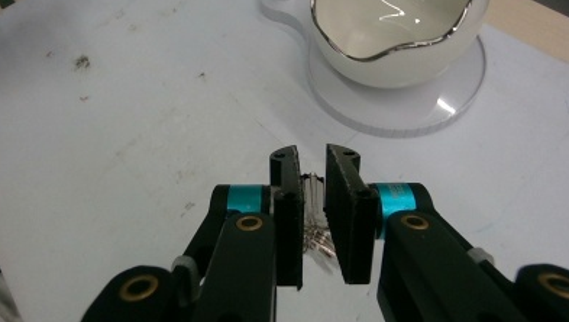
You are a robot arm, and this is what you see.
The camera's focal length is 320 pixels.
Operator: Can you tell how far the spot at 549,229 is from the camera? [inches] Number only.
Robot: 9.5
Operator: What's the camera's distance to the spot at 199,128? [inches] Number only.
Robot: 12.3
Operator: Give me the depth of the spot at 378,23. [inches] Number only.
Robot: 12.3
Operator: Roughly how far is the spot at 254,63 from the spot at 549,229 in the actual scene? [inches] Number only.
Robot: 11.8
